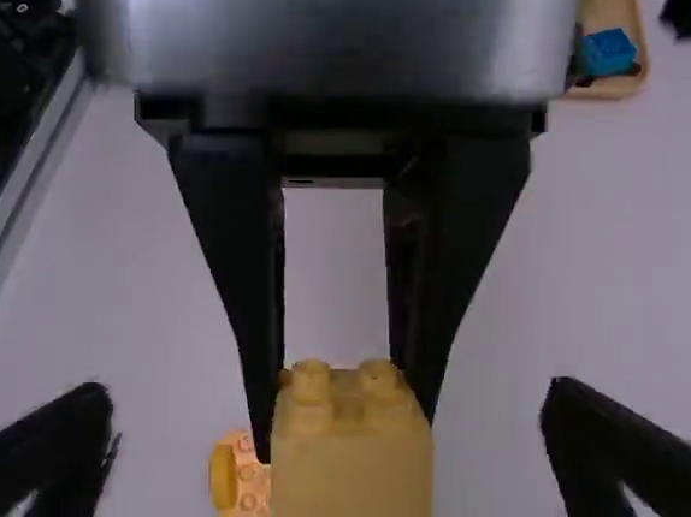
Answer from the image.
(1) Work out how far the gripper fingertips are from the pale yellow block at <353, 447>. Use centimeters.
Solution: 0.9 centimeters.
